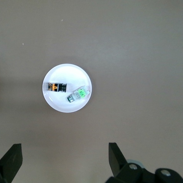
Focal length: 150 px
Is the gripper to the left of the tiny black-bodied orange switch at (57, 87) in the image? no
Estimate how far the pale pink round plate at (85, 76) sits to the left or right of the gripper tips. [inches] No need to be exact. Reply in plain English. To be in line with the pale pink round plate at (85, 76), the fingertips should slide 2 in to the right.
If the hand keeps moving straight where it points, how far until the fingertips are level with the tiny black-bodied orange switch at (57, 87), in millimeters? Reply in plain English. Moving straight along its axis, the tool tip reaches the level of the tiny black-bodied orange switch at (57, 87) after 378 mm.
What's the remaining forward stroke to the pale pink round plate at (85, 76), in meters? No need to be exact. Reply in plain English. Only counting the approach direction, the pale pink round plate at (85, 76) is forward of the fingertip plane by 0.40 m.
